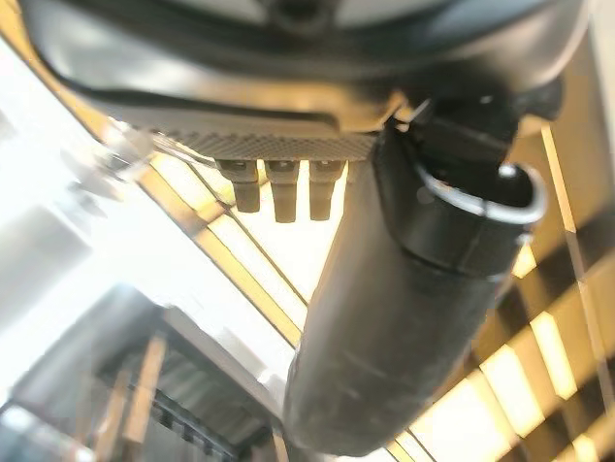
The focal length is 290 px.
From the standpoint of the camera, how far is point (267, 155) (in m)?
0.080

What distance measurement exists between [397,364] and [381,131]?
47mm

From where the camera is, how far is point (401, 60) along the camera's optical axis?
4.5 centimetres

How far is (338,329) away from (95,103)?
0.207 feet

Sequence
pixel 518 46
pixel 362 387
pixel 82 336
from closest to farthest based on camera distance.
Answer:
pixel 518 46
pixel 362 387
pixel 82 336

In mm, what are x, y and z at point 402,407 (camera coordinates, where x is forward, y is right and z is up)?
(65, 21, -40)

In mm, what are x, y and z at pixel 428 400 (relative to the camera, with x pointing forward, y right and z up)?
(65, 28, -39)

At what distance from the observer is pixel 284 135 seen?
0.220ft

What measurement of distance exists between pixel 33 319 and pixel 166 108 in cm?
30.8

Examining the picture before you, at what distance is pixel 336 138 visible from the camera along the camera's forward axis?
6.7cm

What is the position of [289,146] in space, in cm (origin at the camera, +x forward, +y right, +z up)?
(7.3, -0.4, 2.0)

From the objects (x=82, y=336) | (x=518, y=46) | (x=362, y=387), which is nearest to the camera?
(x=518, y=46)

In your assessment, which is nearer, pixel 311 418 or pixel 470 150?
pixel 470 150

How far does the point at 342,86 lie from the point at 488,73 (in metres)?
0.022

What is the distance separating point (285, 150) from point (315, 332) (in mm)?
46

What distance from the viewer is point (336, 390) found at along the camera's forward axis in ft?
0.231

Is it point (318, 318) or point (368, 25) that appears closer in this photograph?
point (368, 25)

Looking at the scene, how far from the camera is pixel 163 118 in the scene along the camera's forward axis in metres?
0.061

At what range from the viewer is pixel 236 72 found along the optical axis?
48 mm

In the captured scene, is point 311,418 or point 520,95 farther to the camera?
point 311,418

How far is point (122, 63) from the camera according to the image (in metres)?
0.048

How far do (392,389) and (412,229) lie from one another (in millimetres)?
38

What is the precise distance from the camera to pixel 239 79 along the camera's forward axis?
0.161 ft
